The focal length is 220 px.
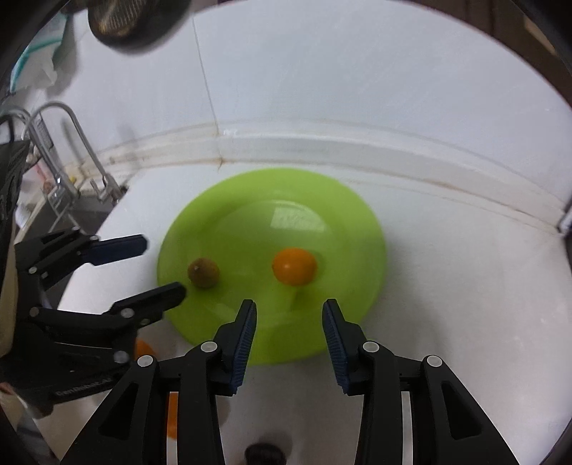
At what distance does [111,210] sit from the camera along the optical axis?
288 millimetres

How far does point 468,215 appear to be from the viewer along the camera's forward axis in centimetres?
22.1

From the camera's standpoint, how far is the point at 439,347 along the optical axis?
139 millimetres

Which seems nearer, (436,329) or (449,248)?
(436,329)

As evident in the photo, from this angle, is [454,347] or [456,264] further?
[456,264]

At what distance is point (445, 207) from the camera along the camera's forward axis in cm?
23.0

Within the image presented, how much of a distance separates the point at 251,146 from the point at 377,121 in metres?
0.175

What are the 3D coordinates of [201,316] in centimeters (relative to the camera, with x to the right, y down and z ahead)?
(-7.1, 5.8, 16.1)

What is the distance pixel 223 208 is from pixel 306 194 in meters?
0.093

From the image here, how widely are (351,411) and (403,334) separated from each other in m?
0.074

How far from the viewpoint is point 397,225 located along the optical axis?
0.713 ft

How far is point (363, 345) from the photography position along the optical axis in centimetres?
7.2

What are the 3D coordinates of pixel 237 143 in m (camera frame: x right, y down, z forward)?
(-0.075, -0.148, 0.287)

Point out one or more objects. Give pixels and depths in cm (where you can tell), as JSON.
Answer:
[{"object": "green plate", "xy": [343, 200], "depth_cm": 22.0}, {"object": "tap", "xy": [88, 146]}, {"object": "small orange fruit", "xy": [294, 266], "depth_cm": 16.8}, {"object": "small brown fruit", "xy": [204, 273], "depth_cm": 17.1}, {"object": "dark fruit", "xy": [265, 453]}]

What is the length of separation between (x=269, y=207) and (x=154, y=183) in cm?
22.4

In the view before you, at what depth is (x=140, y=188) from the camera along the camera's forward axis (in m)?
0.308

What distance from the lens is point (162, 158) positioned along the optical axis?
328 millimetres

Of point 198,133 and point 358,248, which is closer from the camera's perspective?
point 358,248
